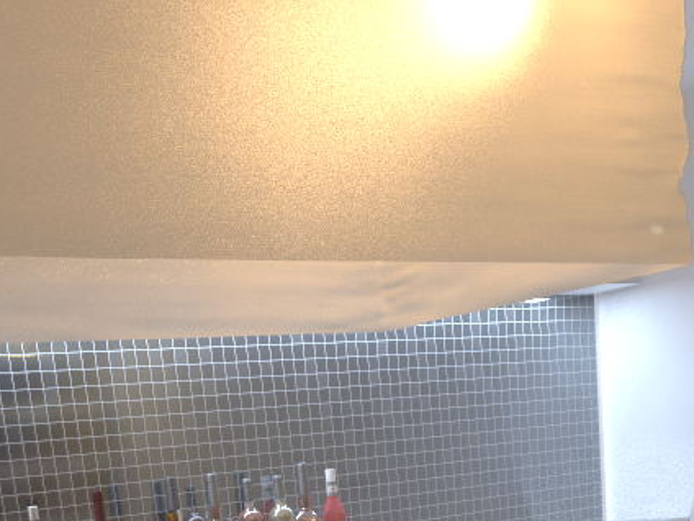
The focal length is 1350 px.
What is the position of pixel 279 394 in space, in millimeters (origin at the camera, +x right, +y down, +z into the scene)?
(-120, 219, 2564)

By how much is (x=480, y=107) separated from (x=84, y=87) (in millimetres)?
381

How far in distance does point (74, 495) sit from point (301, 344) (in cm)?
56

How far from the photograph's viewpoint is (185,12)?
1096 mm

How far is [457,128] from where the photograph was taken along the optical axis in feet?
4.14

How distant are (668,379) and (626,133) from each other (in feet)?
5.62

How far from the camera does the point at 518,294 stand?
161cm

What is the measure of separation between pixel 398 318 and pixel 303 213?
64cm

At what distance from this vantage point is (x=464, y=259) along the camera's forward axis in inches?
49.0

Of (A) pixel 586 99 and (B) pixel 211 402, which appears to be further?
(B) pixel 211 402

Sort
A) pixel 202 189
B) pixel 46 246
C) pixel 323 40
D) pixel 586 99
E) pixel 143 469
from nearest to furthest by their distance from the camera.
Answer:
pixel 46 246 < pixel 202 189 < pixel 323 40 < pixel 586 99 < pixel 143 469

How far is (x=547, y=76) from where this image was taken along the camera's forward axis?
4.39 ft

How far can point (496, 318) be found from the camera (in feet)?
9.73

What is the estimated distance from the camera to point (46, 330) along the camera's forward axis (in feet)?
4.81

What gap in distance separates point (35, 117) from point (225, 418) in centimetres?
152

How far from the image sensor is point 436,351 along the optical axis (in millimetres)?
2840

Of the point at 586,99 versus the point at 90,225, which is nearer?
the point at 90,225

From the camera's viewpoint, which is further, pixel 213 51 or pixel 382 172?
pixel 382 172

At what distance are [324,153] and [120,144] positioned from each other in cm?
18

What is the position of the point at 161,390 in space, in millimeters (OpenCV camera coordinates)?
(-311, 199, 2398)

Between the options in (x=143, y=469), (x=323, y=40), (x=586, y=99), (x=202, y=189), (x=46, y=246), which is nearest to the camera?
(x=46, y=246)

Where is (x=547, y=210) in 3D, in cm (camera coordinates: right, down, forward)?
(17, -4, 132)

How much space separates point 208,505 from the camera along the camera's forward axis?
2.32 meters
